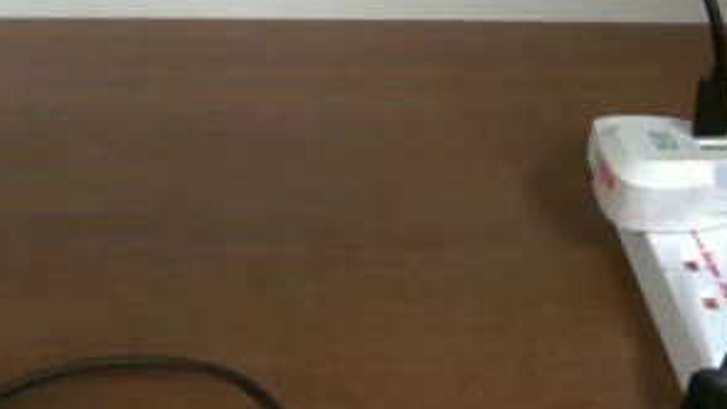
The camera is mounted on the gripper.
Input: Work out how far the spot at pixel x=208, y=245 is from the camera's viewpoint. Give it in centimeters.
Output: Approximately 38.8 cm.
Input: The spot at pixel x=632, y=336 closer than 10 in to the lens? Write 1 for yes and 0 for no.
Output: 0
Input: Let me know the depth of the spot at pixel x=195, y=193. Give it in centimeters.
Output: Approximately 42.2 cm.
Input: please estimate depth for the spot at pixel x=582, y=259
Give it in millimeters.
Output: Approximately 387 mm.
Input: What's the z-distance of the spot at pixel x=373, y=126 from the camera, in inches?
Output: Approximately 19.0 in.
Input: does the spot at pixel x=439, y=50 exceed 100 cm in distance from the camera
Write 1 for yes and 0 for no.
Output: 0
